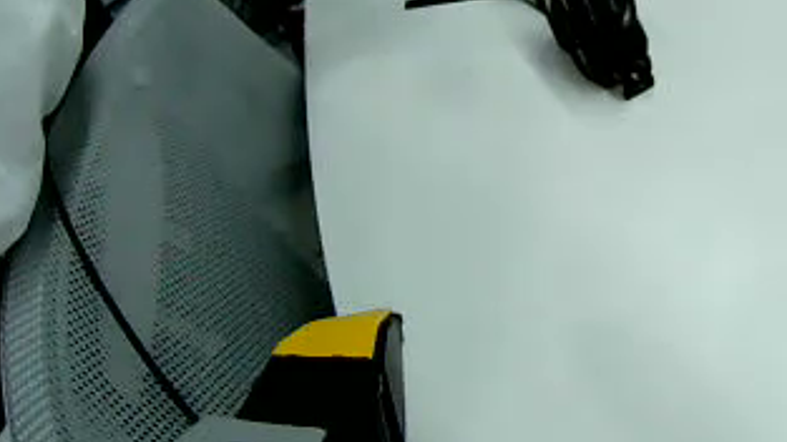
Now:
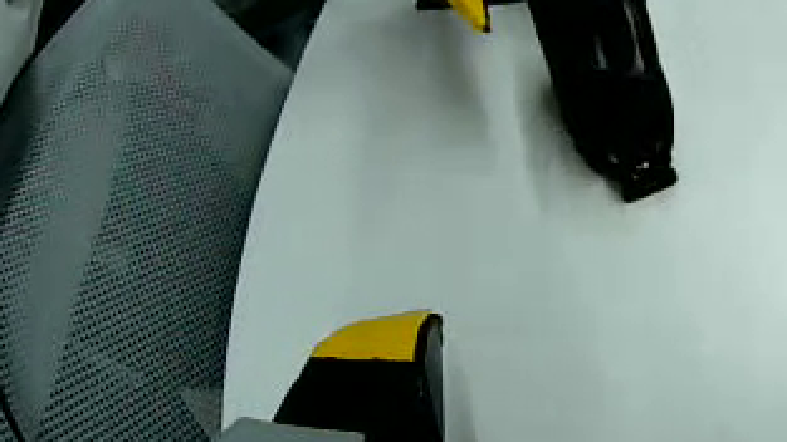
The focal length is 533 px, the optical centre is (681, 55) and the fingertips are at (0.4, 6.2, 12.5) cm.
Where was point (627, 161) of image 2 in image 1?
[624, 75]
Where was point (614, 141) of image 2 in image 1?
[617, 62]
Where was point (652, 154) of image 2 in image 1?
[639, 69]
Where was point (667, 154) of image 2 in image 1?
[648, 68]
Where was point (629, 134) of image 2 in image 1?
[626, 56]
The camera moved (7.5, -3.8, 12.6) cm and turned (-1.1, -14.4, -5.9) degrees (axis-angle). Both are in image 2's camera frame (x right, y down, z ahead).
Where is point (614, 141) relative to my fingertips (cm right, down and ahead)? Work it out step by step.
In image 1: (617, 62)
Lens distortion: small
With the camera's turn undone = (617, 62) rotated by (1.1, 14.4, 5.9) degrees = (752, 52)
Shift in x = 752 − 614 = 138 px
Pixels from centre = 752 − 681 = 71 px
Depth = (focal length × move right − pixels from centre × move ahead) ÷ shift = (533 × 7.5 − 71 × 12.6) ÷ 138 = (3997.5 − 894.6) ÷ 138 = 3102.9 ÷ 138 = 22.5 cm
Right of the camera = (x − centre x) × depth ÷ focal length = (614 − 681) × 22.5 ÷ 533 = -2.8 cm
Down from the camera = (y − centre y) × depth ÷ focal length = (141 − 55) × 22.5 ÷ 533 = 3.6 cm
Offset = (right, down, depth) − fingertips = (-2.8, 3.6, 22.5) − (0.4, 6.2, 12.5) = (-3.2, -2.6, 10.0) cm
Is that point where the fingertips would close? no
